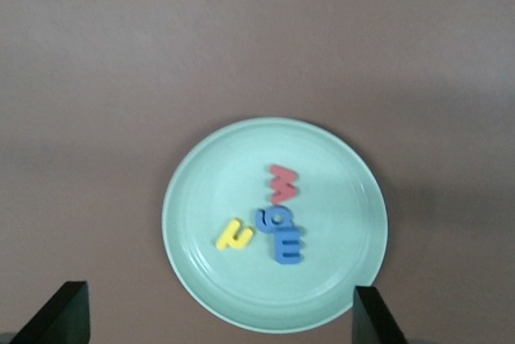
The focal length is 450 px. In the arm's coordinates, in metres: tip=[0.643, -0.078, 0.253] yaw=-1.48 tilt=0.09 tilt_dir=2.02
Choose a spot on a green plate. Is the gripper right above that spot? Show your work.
Green plate: at (219, 184)
Spot straight below the gripper: (263, 172)
Gap right in the picture ≈ -0.041 m
Gap up in the picture ≈ -0.012 m
Picture right, in the arm's axes = (cos(yaw), sin(yaw)) = (cos(-1.48), sin(-1.48)) = (0.091, -0.996)
Picture up, in the arm's axes = (-sin(yaw), cos(yaw)) = (0.996, 0.091)
Move = gap right × picture right + gap up × picture up = -0.041 × (0.091, -0.996) + (-0.012) × (0.996, 0.091) = (-0.016, 0.040) m
New position = tip + move = (0.643, -0.078) + (-0.016, 0.040) = (0.627, -0.038) m
Length of the move = √((-0.016)² + 0.040²) = 0.043 m
Lined up (within 0.02 m)? 0.043 ≥ 0.02, so no
